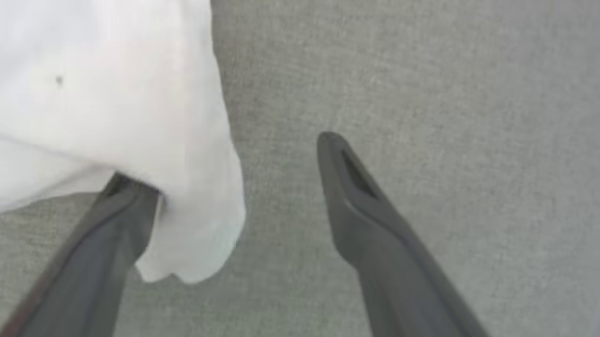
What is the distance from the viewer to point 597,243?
0.231 meters

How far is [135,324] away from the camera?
0.455 ft

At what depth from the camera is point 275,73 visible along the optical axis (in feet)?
0.465

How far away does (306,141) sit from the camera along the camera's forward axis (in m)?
0.151

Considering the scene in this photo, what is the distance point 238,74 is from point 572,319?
216mm

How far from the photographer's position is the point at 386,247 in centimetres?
7.9

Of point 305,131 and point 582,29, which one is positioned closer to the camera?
point 305,131

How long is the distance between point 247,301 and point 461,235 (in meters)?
0.099

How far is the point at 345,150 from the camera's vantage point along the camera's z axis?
99mm

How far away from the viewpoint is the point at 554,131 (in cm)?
20.8

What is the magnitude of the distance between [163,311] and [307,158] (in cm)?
7.7

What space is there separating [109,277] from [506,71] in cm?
18.9

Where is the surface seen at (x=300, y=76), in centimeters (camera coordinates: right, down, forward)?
(0.0, -3.5, 14.6)

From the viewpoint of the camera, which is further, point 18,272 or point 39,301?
point 18,272

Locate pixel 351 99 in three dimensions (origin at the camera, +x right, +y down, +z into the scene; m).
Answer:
(0.020, -0.027, 0.157)

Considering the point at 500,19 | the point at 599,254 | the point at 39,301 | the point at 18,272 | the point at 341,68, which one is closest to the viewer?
the point at 39,301

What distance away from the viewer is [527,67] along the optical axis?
19.7 cm
